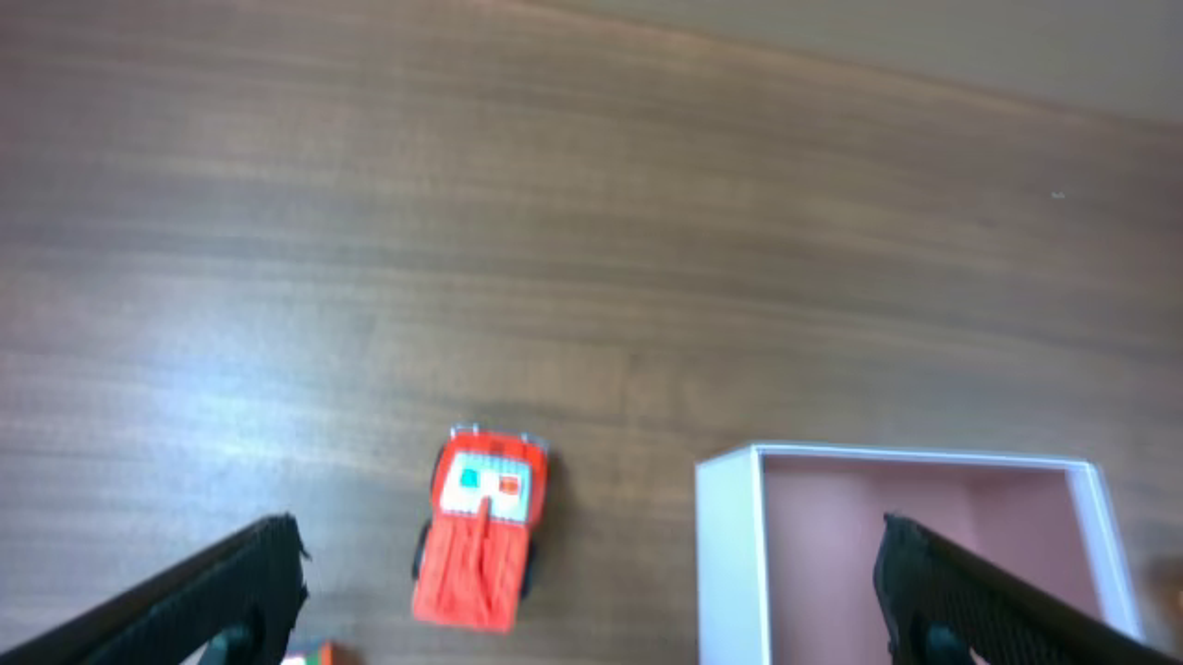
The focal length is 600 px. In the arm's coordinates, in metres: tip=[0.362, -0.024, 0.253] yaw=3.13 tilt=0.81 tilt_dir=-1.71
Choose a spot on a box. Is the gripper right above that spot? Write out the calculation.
Box: pixel (795, 499)
Going straight down, the gripper lands at: (530, 547)
Offset right in the image ≈ 0.167 m
Offset up in the image ≈ 0.030 m
Image right, in the arm's axes = (cos(yaw), sin(yaw)) = (cos(3.13), sin(3.13)) = (-1.000, 0.012)
Image up, in the arm's axes = (-sin(yaw), cos(yaw)) = (-0.012, -1.000)
Move = offset right · image right + offset up · image up = 0.167 · (-1.000, 0.012) + 0.030 · (-0.012, -1.000) = (-0.167, -0.028) m
Goal = tip + move = (0.362, -0.024) + (-0.167, -0.028) = (0.195, -0.052) m
Distance to move = √((-0.167)² + (-0.028)²) = 0.169 m
Lined up (within 0.02 m)? 0.169 ≥ 0.02, so no
